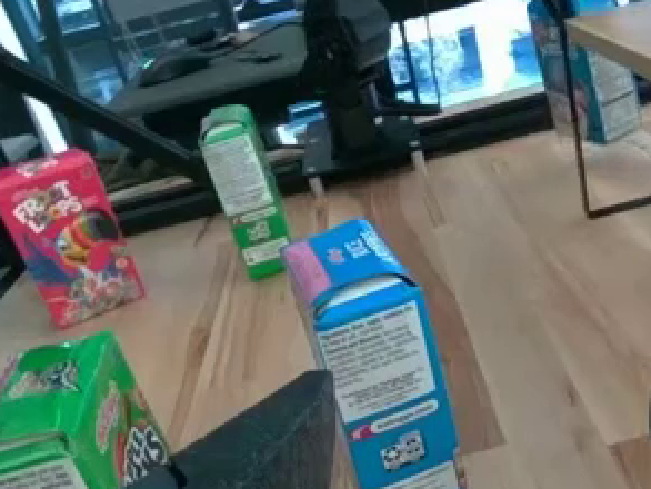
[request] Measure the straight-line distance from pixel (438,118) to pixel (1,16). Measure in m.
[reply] Roughly 3.49 m.
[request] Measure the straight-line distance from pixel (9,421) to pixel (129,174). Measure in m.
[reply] Roughly 0.73 m.
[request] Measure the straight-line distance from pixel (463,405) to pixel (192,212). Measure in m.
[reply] Roughly 0.48 m.
